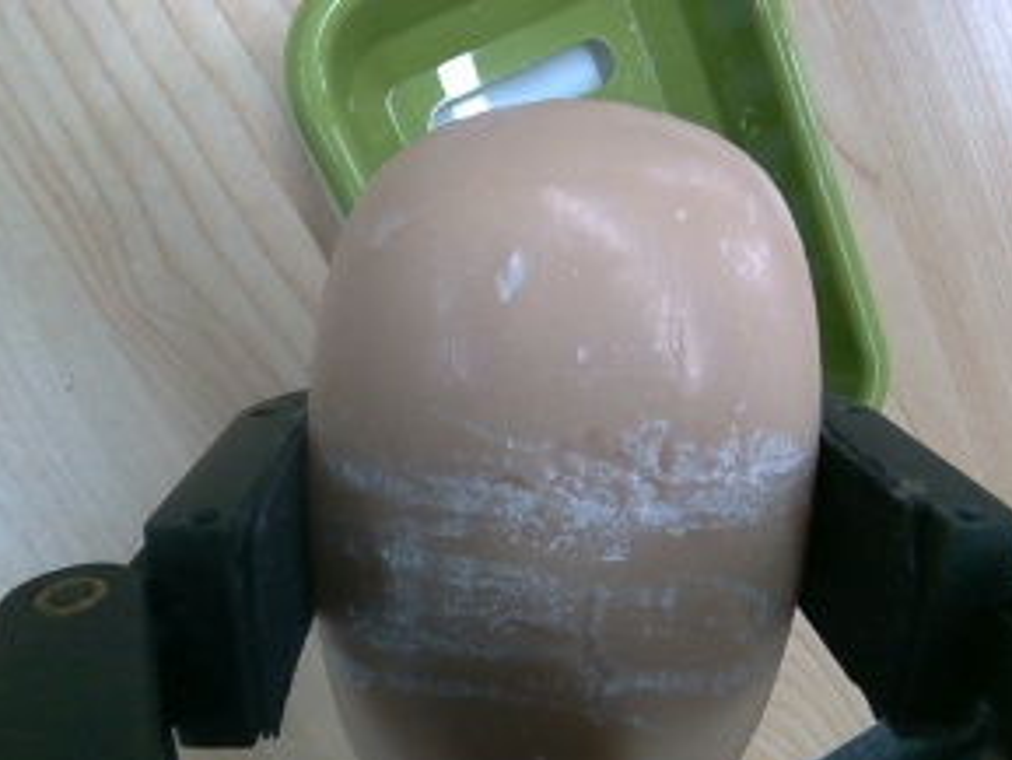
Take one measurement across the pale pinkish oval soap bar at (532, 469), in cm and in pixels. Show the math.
Real size ≈ 5.5 cm
Endpoints: (309, 469), (810, 469)
Apparent size = 810 - 309 = 501 px
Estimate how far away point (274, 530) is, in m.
0.08
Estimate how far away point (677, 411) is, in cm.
7.4
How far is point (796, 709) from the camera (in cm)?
22.5
